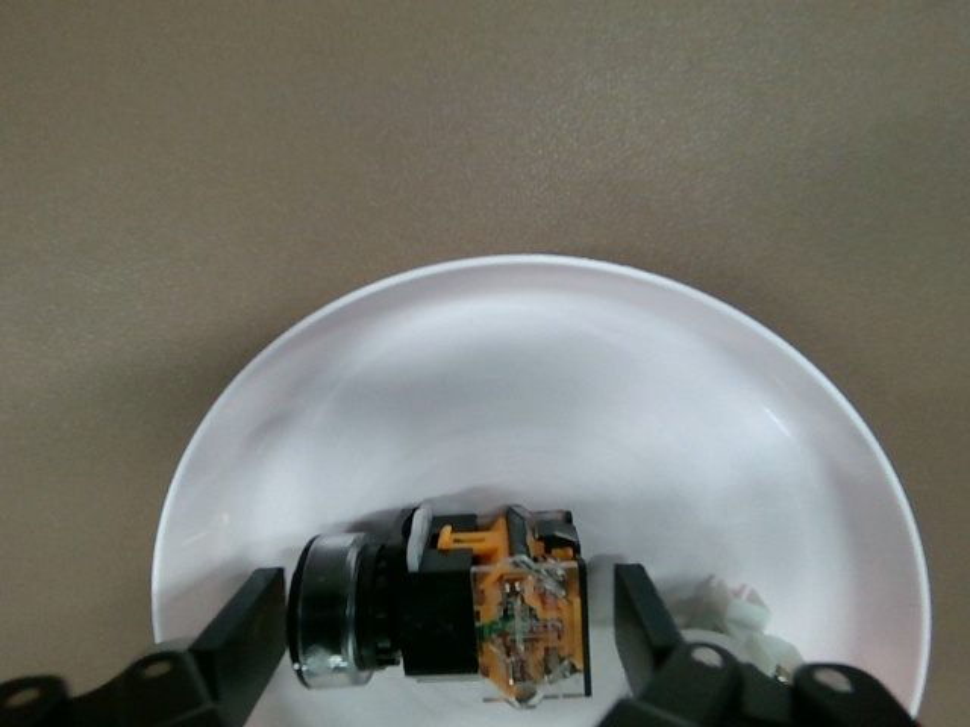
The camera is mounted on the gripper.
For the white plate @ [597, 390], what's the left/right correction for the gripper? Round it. right by 4 centimetres
